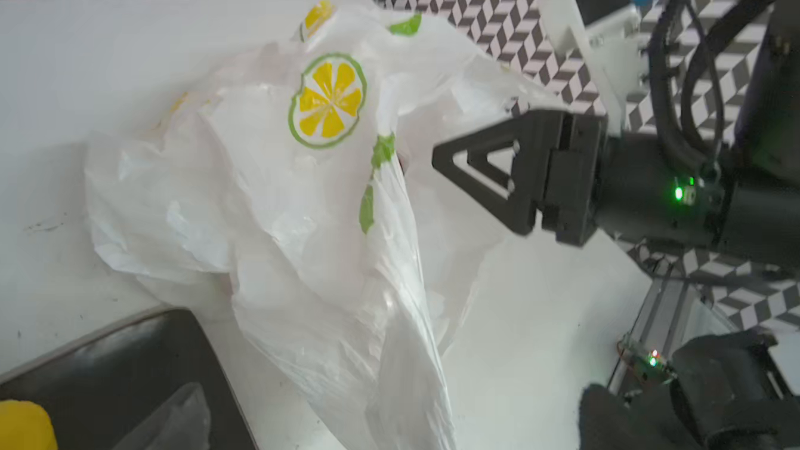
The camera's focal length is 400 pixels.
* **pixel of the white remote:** Not in frame.
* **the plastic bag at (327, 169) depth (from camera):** 247 mm.
